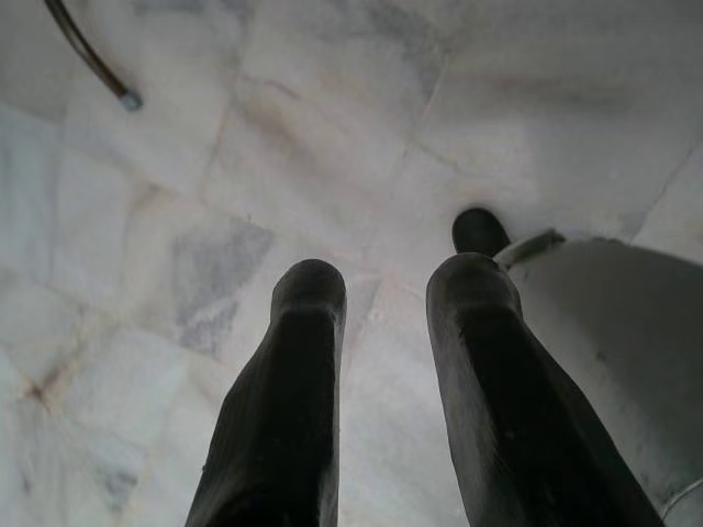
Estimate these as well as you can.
> depth from camera for the spot at pixel (153, 477)
I'd estimate 79.2 centimeters.
> What's the distance to the spot at pixel (116, 335) from the camera position?
Depth: 75.3 centimeters.
> Now find how far the spot at pixel (168, 456) is from the spot at pixel (659, 99).
Roughly 90.3 centimeters.
> Can you see whether the spot at pixel (589, 175) or the spot at pixel (312, 251) is farther from the camera?
That's the spot at pixel (312, 251).
> Find the distance between the spot at pixel (659, 99) and the camera.
Depth: 52.7 centimeters.
> Report the depth value at the spot at pixel (634, 156).
About 54.2 centimeters.
